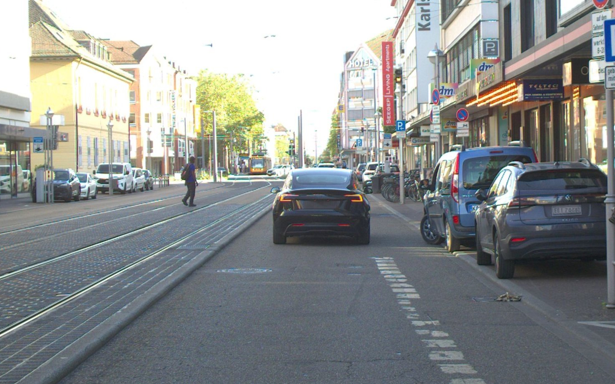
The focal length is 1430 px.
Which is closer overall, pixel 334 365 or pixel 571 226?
pixel 334 365

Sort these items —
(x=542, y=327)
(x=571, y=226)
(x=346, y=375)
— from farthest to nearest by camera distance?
(x=571, y=226) → (x=542, y=327) → (x=346, y=375)

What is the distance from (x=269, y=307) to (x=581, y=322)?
3519 millimetres

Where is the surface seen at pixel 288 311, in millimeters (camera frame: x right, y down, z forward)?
(-197, 1257, 15063)

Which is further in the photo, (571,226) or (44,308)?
(571,226)

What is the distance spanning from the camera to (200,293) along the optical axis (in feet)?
56.1

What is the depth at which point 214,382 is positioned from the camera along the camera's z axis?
1011 centimetres

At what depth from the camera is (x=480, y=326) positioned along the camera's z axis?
13683 millimetres

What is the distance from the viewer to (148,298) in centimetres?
1576

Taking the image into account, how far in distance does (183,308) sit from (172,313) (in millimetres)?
485

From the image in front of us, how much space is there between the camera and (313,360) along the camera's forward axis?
37.0 feet

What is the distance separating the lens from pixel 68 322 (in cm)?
1346

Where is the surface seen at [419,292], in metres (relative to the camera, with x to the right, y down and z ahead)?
(1.37, 1.22, 17.35)

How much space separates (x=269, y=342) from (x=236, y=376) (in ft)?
6.34

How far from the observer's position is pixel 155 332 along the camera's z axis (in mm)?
13258

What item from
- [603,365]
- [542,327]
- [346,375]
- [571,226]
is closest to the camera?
[346,375]

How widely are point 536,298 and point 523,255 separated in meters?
1.53

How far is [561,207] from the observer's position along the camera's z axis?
1767cm

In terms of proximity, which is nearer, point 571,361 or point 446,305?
point 571,361

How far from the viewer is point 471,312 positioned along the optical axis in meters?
15.1

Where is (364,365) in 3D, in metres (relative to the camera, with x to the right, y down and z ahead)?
(0.44, 1.33, 11.01)

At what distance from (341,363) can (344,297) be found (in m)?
5.58

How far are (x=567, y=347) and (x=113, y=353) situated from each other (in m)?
3.83
